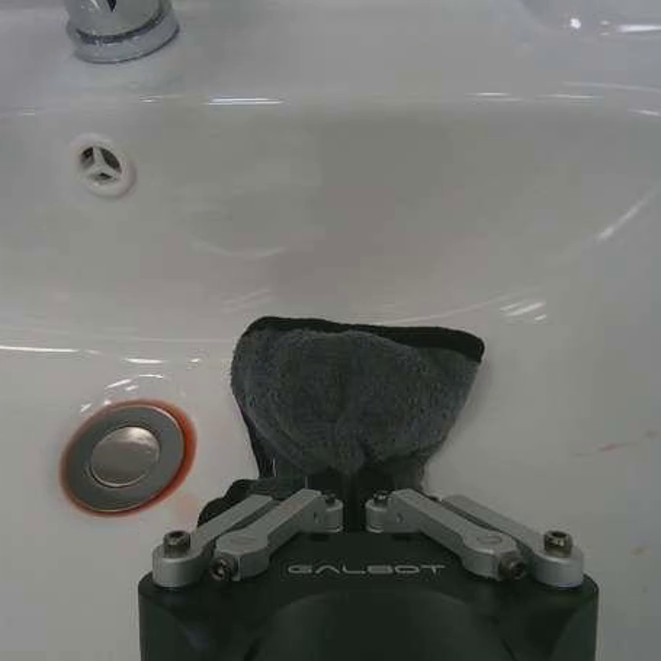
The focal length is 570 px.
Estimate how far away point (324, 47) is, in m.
0.238
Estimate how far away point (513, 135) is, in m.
0.209
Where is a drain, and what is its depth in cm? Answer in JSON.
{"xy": [127, 456], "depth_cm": 28.2}
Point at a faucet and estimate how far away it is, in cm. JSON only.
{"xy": [111, 29], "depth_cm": 23.6}
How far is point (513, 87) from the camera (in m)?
0.212
